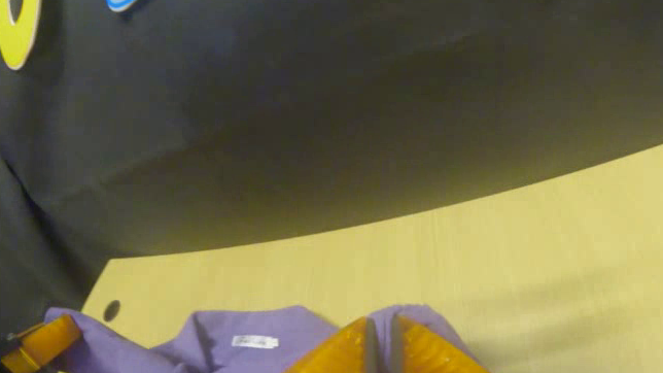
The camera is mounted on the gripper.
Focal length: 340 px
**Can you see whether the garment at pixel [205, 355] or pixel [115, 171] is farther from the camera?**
Pixel [115, 171].

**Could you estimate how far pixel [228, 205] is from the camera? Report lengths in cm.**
39.6cm.

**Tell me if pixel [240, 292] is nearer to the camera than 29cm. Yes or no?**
No.

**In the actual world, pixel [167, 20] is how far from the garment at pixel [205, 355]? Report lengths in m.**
0.369m.

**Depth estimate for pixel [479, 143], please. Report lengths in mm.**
267mm.

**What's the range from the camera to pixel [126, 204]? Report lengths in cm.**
46.0cm.

